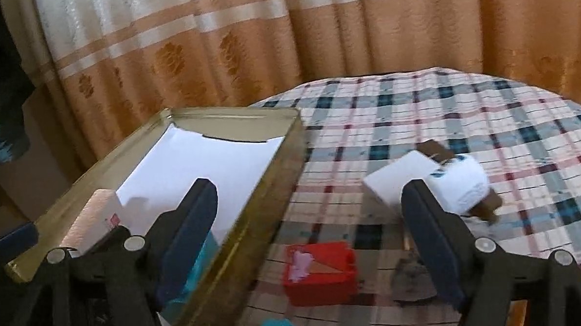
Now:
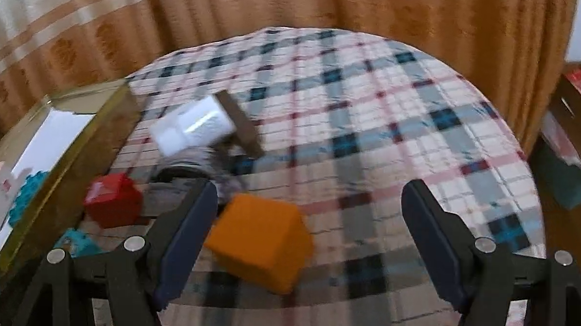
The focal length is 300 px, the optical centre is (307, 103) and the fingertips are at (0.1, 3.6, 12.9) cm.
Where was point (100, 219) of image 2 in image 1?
[300, 297]
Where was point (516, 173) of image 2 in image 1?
out of view
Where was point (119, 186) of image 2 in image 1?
[346, 264]
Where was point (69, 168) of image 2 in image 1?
[247, 228]
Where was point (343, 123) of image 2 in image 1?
[560, 187]
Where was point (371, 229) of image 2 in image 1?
out of view
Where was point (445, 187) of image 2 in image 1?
out of view
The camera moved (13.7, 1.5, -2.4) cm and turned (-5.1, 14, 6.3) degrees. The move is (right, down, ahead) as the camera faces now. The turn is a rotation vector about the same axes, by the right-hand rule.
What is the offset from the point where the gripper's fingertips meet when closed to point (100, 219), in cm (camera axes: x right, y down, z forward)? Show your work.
In image 1: (300, 297)
Lens distortion: too large to triangulate
Depth ≈ 18.6 cm
Right of the camera ≈ -16.8 cm
Down from the camera ≈ 9.4 cm
Offset = (right, down, depth) - fingertips = (-16.8, 9.4, 18.6) - (0.1, 3.6, 12.9) = (-16.9, 5.8, 5.7) cm
If I closed now, would that point be between the fingertips? no
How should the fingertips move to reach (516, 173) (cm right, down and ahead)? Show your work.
In image 1: out of view, so can't triangulate
Depth ≈ 15.6 cm
Right of the camera ≈ 13.5 cm
Down from the camera ≈ 4.6 cm
Offset = (right, down, depth) - fingertips = (13.5, 4.6, 15.6) - (0.1, 3.6, 12.9) = (13.4, 1.0, 2.7) cm
If I closed now, would that point be between the fingertips? no
